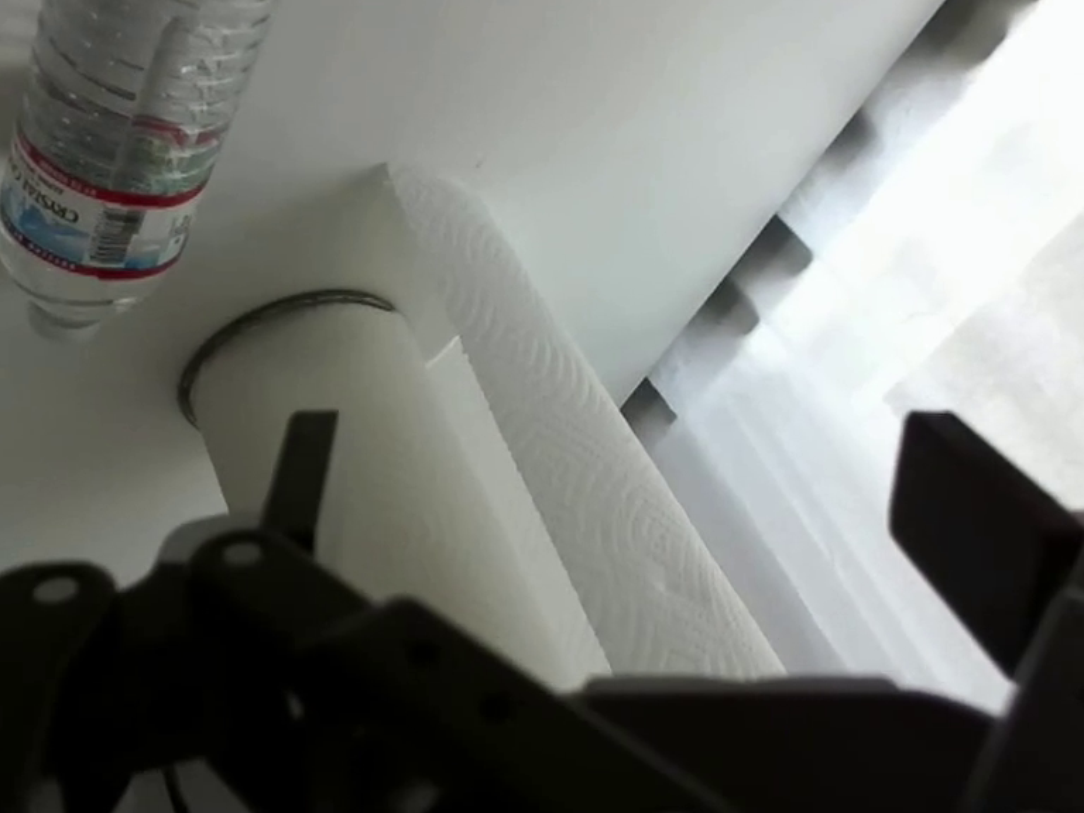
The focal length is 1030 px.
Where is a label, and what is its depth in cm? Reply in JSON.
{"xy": [93, 230], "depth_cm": 34.0}
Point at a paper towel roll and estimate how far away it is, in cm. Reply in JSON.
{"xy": [432, 534], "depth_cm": 44.2}
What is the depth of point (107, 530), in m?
0.627
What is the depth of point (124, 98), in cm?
30.6
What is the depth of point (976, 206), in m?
0.558
